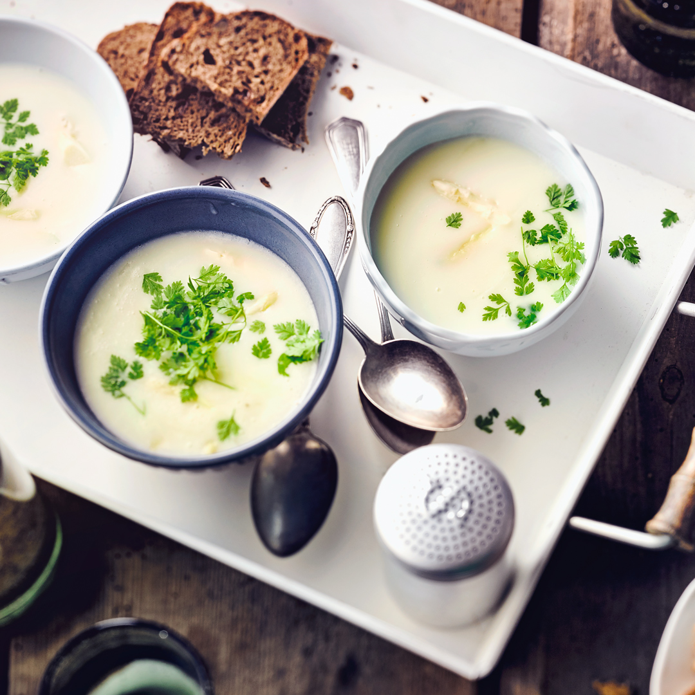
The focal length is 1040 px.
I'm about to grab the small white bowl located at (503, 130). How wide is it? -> 12.9 cm, roughly.
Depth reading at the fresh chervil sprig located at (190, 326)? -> It's roughly 54.5 cm from the lens.
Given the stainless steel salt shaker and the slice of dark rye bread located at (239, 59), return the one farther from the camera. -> The slice of dark rye bread, I'd say.
